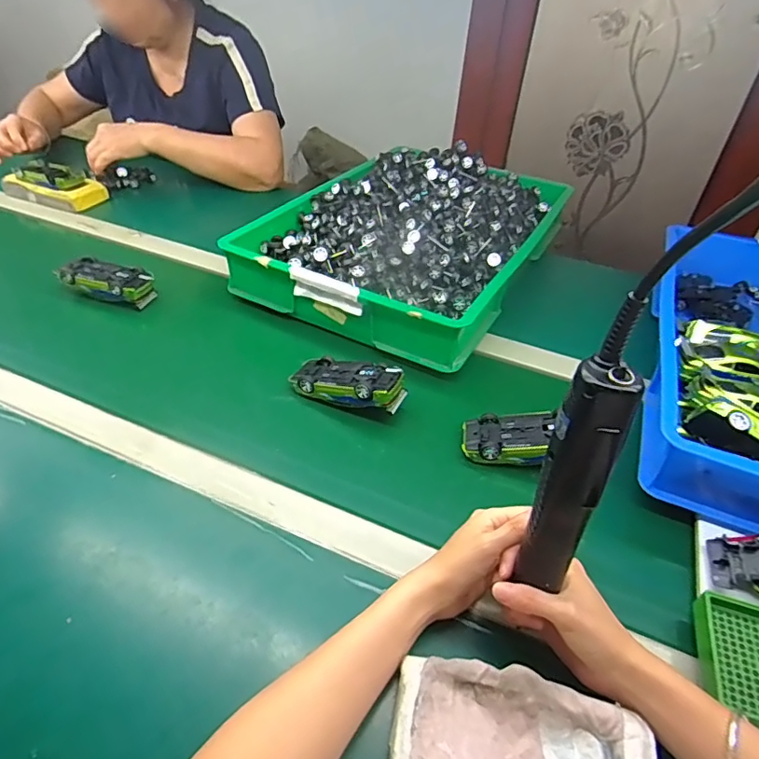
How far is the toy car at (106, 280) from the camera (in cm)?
73.5
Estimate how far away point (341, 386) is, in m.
0.590
